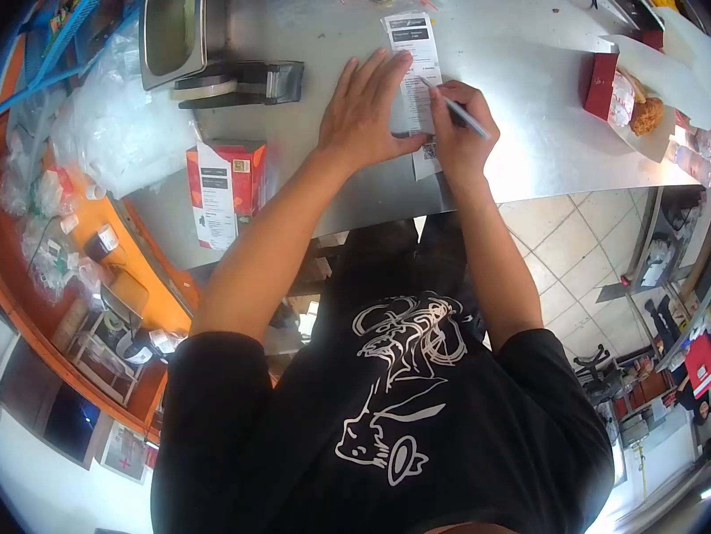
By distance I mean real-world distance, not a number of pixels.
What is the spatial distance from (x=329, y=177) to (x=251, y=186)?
0.378 ft

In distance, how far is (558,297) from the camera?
4.968 ft

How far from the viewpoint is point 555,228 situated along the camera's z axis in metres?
1.231

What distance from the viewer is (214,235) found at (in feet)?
1.274

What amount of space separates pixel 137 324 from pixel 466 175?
94.8 centimetres

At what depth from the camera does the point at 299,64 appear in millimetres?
273

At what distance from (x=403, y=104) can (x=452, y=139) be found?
9.0 cm

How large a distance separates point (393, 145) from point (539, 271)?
1550 mm

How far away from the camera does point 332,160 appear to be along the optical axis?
309 millimetres

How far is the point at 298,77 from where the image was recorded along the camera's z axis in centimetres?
28.3

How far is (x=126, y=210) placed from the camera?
0.461 m

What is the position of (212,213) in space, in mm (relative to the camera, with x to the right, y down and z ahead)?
(-215, -80, 365)

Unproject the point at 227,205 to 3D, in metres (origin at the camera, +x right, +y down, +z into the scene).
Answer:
(-0.185, -0.088, 0.356)

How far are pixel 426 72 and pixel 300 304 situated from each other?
1.055m

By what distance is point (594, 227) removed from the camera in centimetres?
114.8

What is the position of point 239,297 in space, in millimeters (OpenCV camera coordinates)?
(-112, 29, 245)

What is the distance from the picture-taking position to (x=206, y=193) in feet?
1.137
